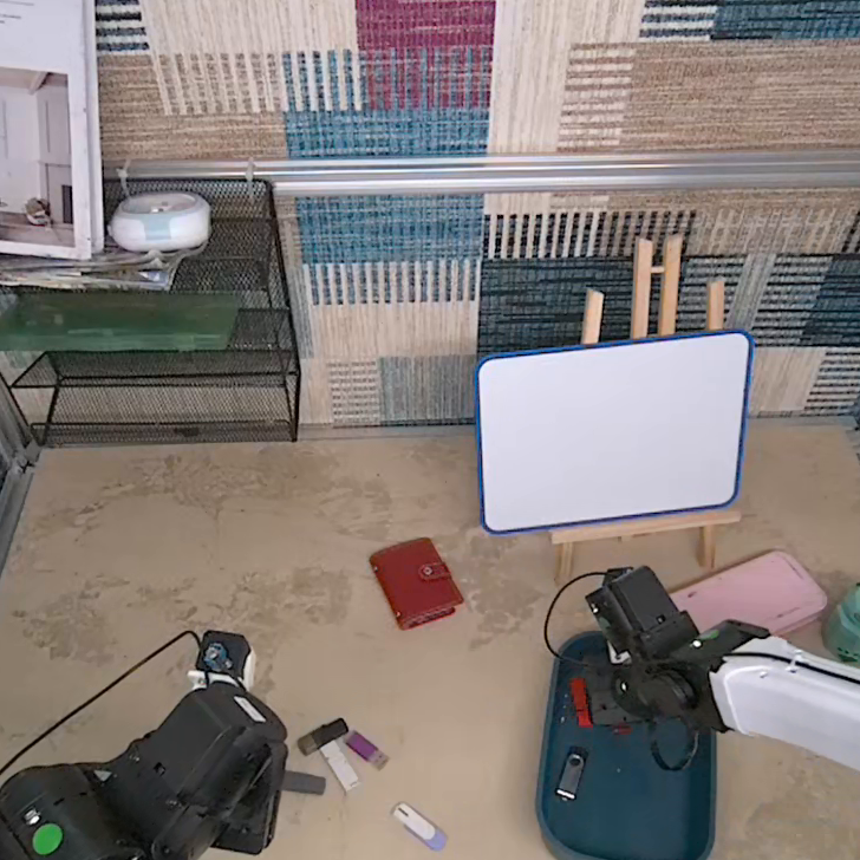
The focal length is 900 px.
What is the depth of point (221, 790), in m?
0.521
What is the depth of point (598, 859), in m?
0.801
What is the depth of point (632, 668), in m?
0.799
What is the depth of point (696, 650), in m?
0.700
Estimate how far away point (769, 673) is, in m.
0.621
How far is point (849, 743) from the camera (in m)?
0.557
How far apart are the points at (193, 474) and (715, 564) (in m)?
0.677
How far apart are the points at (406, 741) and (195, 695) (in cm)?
46.6
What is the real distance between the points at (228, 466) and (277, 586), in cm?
21.3
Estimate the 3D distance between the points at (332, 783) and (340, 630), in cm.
19.1
